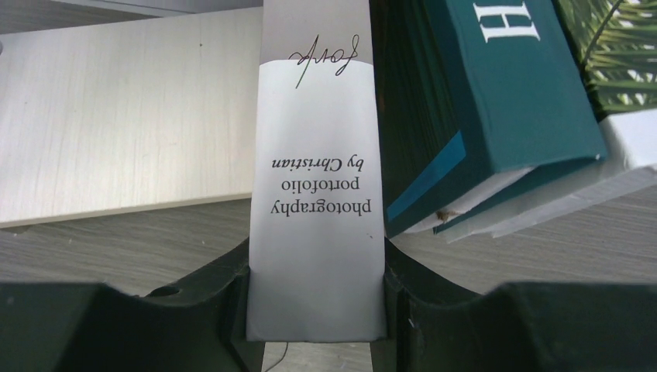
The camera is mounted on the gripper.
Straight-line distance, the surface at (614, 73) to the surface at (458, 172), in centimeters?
about 6.0 centimeters
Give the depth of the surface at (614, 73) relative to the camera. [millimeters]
about 114 millimeters
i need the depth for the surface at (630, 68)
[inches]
about 4.5 inches
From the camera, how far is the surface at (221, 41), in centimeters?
about 32.9 centimeters
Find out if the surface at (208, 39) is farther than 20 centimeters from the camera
yes
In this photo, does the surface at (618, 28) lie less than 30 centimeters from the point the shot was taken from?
yes
